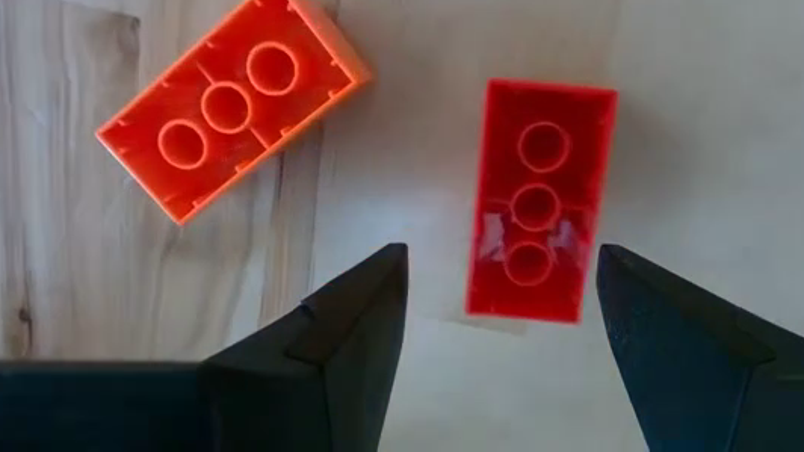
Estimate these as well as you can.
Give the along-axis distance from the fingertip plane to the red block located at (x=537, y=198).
2.1 centimeters
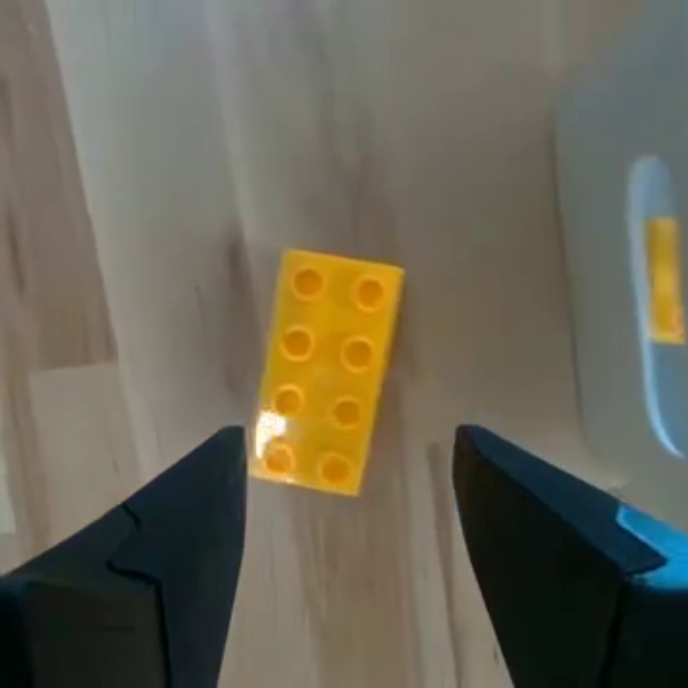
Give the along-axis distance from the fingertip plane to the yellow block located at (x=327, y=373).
5.6 centimeters
